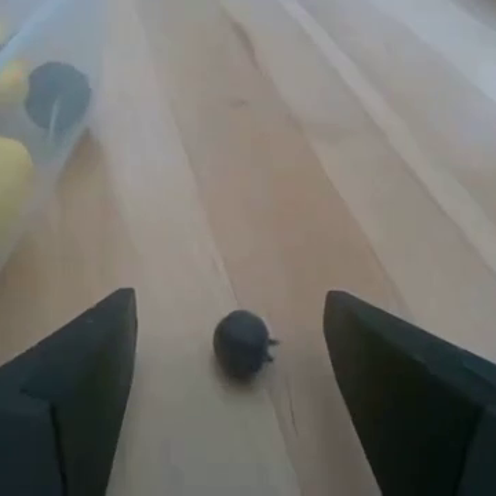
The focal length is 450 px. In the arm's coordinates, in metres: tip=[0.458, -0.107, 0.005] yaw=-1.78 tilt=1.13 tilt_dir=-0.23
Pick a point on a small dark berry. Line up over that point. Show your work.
Small dark berry: at (243, 342)
Where the gripper would land: (221, 346)
Error right in the picture ≈ 0.006 m
Error up in the picture ≈ 0.000 m
Picture right, in the arm's axes = (cos(yaw), sin(yaw)) = (cos(-1.78), sin(-1.78)) = (-0.208, -0.978)
Picture up, in the arm's axes = (-sin(yaw), cos(yaw)) = (0.978, -0.208)
Move = error right × picture right + error up × picture up = 0.006 × (-0.208, -0.978) + 0.000 × (0.978, -0.208) = (-0.001, -0.006) m
New position = tip + move = (0.458, -0.107) + (-0.001, -0.006) = (0.457, -0.113) m
Distance to move = √((-0.001)² + (-0.006)²) = 0.006 m
Lined up before moving (within 0.02 m)? 0.006 < 0.02, so yes
